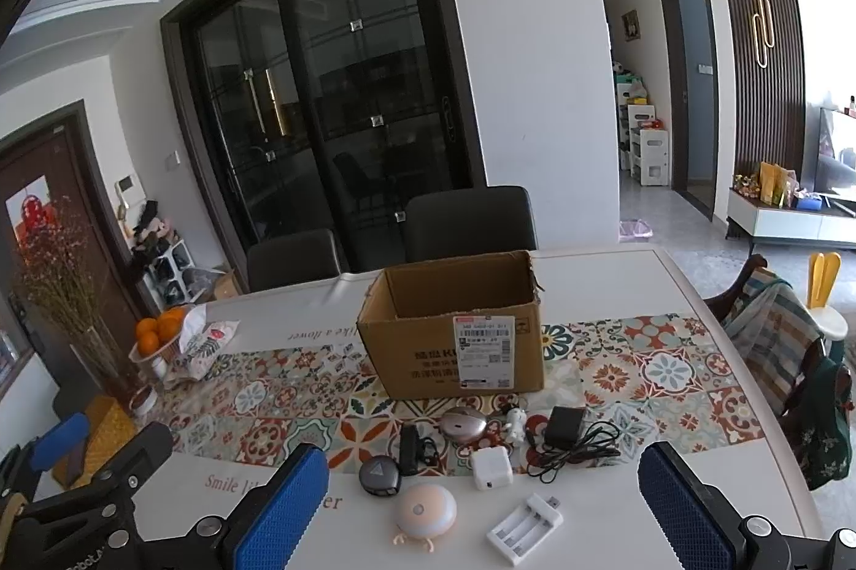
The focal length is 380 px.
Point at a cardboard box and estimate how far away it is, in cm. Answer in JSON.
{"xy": [410, 307], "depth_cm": 61.5}
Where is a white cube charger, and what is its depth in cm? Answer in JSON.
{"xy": [489, 463], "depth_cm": 42.6}
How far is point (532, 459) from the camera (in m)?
0.451
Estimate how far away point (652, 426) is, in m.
0.456
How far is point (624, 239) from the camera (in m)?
1.979
